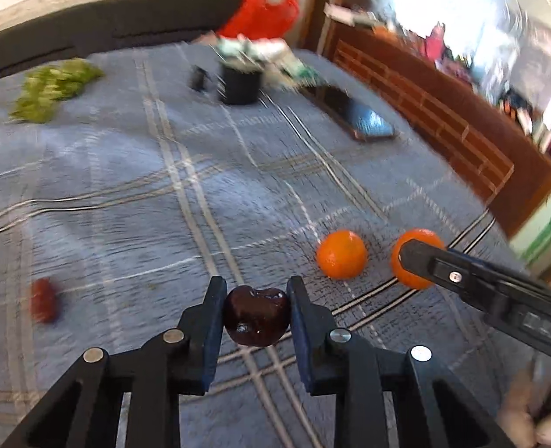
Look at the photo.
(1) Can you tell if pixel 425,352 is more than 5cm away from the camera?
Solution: yes
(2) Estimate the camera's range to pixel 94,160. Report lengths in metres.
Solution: roughly 0.205m
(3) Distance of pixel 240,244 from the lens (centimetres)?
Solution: roughly 19.4cm
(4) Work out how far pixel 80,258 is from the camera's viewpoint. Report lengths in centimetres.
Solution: roughly 15.1cm
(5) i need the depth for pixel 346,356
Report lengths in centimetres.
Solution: roughly 7.2cm
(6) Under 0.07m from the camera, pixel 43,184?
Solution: no
